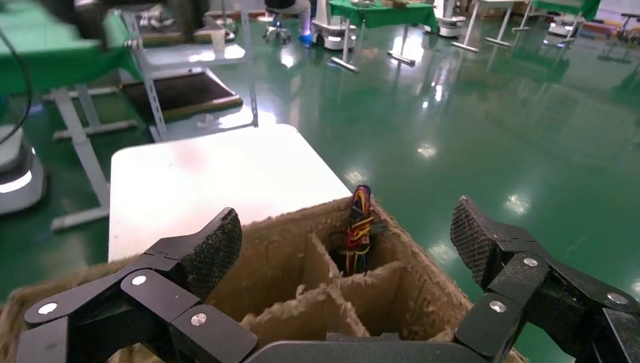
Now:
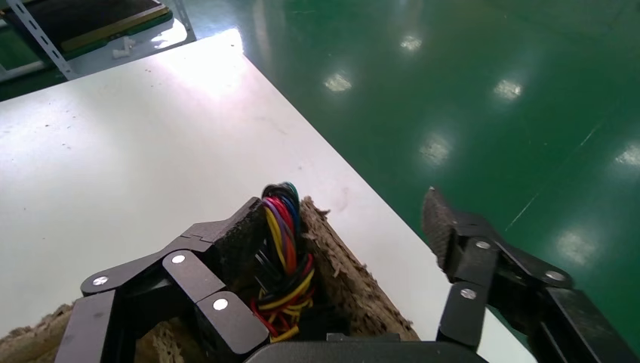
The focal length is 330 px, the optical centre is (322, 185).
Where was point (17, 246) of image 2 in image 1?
[151, 234]
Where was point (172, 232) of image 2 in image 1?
hidden
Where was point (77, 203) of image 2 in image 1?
[190, 215]
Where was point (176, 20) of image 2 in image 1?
[245, 107]
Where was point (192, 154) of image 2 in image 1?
[268, 197]
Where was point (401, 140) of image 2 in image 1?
[410, 226]
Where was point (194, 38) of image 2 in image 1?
[256, 122]
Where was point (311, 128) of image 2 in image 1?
[349, 192]
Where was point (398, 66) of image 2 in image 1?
[413, 166]
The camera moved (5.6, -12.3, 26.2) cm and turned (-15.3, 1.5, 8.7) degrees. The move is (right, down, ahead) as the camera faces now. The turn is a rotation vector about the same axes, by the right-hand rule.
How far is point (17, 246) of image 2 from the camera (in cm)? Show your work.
Match in image 1: (151, 234)
Lens distortion: small
Corrected for the turn = (151, 234) rotated by (15.3, -1.5, -8.7) degrees = (145, 172)
Disparity in x = 145 - 17 = 128 px
Pixels from centre = 145 - 322 = -177 px
Depth = (focal length * move right - pixels from centre * move ahead) / disparity = (330 * 5.6 - (-177) * 26.2) / 128 = (1848 - (-4637.4)) / 128 = 6485.4 / 128 = 50.7 cm
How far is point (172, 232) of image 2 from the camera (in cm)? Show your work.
Match in image 1: hidden, so can't triangulate
Depth by eye ≈ 50.3 cm
